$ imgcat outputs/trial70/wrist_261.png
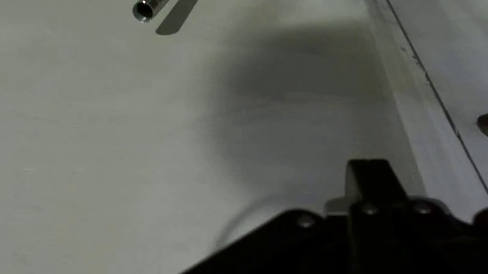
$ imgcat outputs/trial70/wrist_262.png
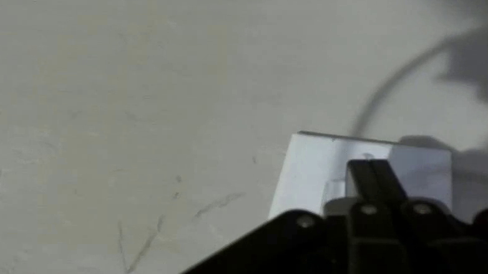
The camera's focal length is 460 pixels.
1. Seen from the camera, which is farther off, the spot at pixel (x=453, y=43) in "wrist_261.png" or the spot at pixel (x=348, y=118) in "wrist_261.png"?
the spot at pixel (x=453, y=43) in "wrist_261.png"
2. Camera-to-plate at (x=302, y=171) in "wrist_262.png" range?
0.238 meters
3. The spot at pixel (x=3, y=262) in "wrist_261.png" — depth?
0.275 meters
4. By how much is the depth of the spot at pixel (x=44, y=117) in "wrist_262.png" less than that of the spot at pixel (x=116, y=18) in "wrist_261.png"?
0.322 meters
